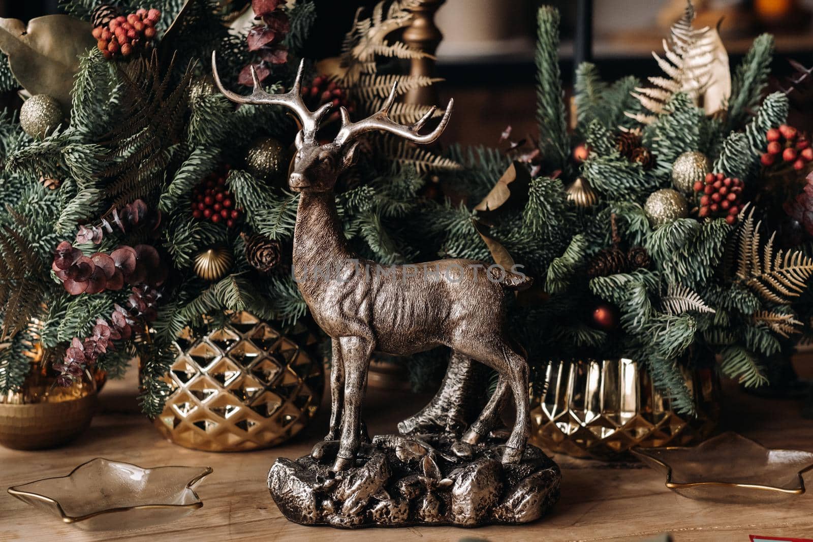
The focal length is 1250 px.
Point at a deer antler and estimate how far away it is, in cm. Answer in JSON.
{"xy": [390, 125], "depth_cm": 84.5}
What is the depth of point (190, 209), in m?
0.966
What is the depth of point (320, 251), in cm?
86.7
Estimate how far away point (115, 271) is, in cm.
91.0
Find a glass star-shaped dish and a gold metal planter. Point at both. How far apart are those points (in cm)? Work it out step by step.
Glass star-shaped dish: pixel (116, 495), depth ≈ 91.4 cm
Gold metal planter: pixel (617, 410), depth ≈ 98.7 cm
Gap in the image plane ≈ 38.2 cm
Depth gap = 98.7 − 91.4 = 7.3 cm
Straight-line distance = √(gap in the image plane² + depth gap²) = √(38.2² + 7.3²) = 38.9 cm
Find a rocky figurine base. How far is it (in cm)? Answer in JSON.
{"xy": [414, 485], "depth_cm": 87.1}
